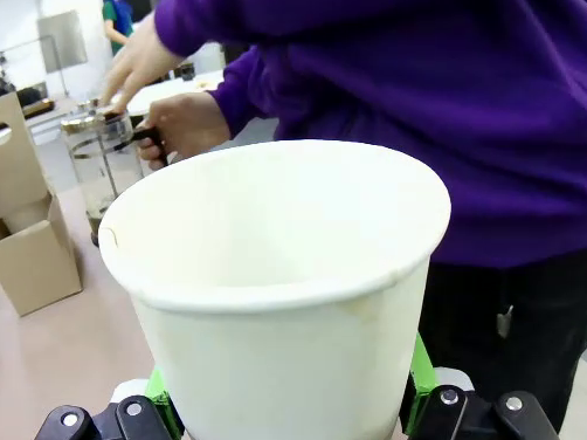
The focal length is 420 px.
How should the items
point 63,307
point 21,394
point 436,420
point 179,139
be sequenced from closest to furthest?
point 436,420 → point 21,394 → point 63,307 → point 179,139

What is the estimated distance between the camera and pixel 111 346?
13.59 inches

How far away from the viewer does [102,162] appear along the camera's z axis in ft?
1.51

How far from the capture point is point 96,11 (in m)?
5.14

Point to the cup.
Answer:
(278,325)

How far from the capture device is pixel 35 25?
4727 mm

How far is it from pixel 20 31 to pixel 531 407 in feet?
21.36

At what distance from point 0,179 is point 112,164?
0.461 feet

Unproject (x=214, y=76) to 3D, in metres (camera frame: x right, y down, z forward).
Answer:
(-0.344, -0.639, 1.799)

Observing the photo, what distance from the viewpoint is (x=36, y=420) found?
10.51 inches

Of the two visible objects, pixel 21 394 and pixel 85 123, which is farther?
pixel 85 123

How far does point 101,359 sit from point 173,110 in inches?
11.79

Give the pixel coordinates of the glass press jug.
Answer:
[101,163]

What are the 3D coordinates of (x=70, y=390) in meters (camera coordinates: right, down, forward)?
(-0.183, 0.141, 0.299)

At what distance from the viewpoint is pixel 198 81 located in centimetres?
171.9

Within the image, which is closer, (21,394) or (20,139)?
(21,394)

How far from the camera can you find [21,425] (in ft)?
0.86

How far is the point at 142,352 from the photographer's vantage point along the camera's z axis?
33.5 cm

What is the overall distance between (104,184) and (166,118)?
4.26 inches
